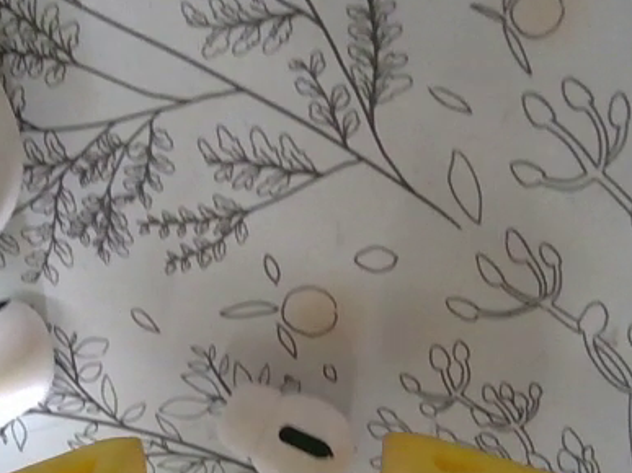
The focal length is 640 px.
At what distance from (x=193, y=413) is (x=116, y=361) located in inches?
0.65

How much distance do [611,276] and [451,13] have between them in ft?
0.15

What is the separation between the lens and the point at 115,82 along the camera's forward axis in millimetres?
93

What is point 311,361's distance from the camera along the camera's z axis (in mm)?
107

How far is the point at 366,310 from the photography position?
104 millimetres

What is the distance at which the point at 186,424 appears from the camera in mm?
113

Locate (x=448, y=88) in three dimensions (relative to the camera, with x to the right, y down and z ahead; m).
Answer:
(0.018, -0.021, 0.092)

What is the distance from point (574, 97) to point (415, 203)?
0.03 metres

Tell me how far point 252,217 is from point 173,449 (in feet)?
0.15

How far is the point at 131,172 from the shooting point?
0.10m

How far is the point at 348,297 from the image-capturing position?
103mm

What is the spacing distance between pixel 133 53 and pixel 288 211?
33 mm

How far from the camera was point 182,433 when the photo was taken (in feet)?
0.37

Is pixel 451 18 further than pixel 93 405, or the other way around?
pixel 93 405

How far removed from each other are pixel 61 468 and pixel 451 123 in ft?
0.23

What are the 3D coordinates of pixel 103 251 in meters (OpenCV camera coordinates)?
(-0.035, 0.003, 0.102)

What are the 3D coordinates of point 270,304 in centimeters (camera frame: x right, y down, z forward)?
(-0.8, 1.1, 10.4)

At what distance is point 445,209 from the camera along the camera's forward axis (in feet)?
0.32

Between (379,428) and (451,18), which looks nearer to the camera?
(451,18)

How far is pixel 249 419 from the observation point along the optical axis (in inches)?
4.26
